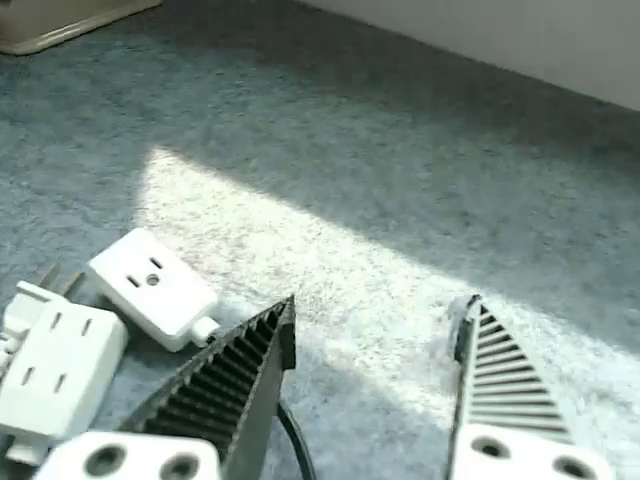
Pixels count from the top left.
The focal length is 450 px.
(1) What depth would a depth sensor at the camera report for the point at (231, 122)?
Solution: About 27.7 centimetres.
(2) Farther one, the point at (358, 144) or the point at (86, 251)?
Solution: The point at (358, 144).
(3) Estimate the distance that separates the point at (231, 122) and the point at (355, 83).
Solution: About 9.6 centimetres.
